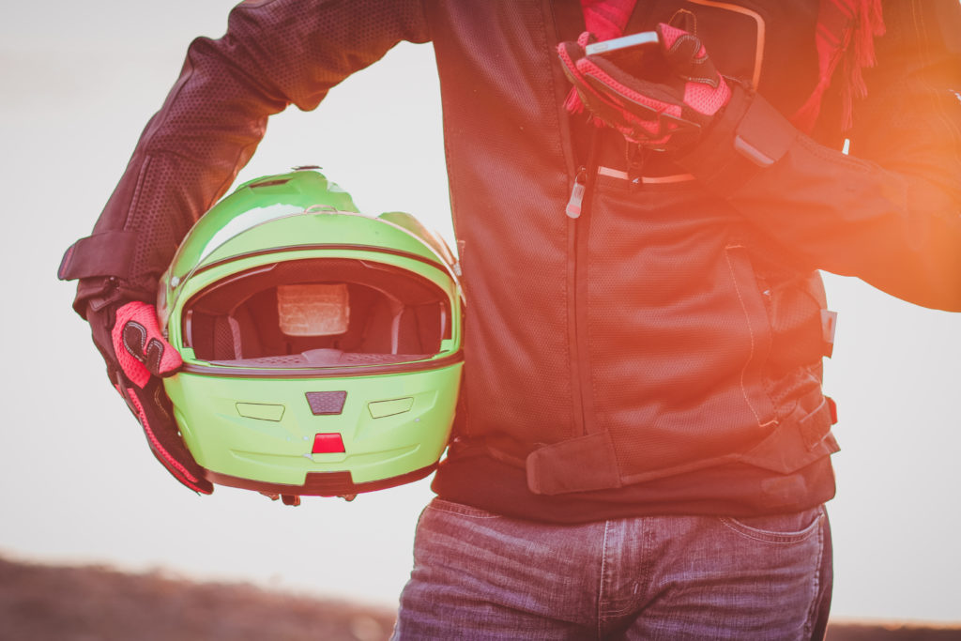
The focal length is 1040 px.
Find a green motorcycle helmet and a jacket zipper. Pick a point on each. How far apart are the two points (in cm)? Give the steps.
Green motorcycle helmet: pixel (312, 341), depth ≈ 105.5 cm
Jacket zipper: pixel (578, 283), depth ≈ 84.8 cm
Gap across the image ≈ 25.6 cm
Depth gap = 105.5 − 84.8 = 20.7 cm
Distance = √(gap across the image² + depth gap²) = √(25.6² + 20.7²) = 32.9 cm
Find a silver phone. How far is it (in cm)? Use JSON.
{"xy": [622, 42], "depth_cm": 77.4}
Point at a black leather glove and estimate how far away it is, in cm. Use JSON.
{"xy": [144, 382], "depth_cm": 95.3}
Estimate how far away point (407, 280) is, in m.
1.015
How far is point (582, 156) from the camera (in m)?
0.857
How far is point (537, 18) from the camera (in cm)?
85.4
